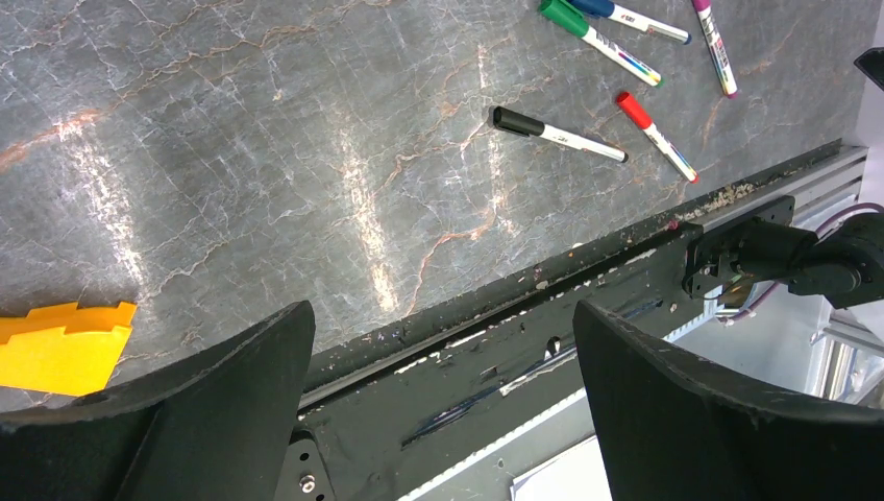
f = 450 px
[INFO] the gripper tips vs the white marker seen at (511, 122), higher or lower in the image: lower
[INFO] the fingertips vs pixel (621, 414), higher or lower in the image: higher
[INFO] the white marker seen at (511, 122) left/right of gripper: right
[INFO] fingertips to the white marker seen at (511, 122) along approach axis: 189 mm
